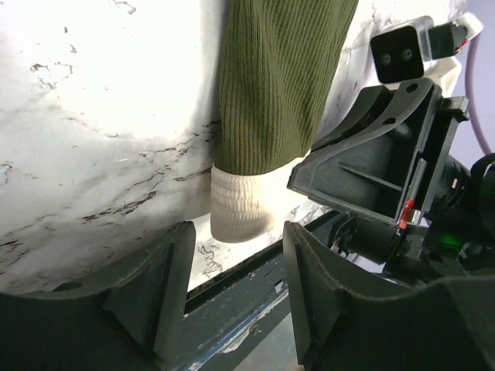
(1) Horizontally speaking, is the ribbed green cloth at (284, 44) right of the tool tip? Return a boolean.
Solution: true
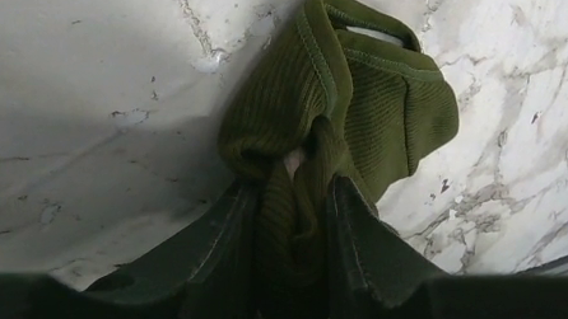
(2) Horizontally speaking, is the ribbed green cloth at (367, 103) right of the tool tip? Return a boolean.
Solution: true
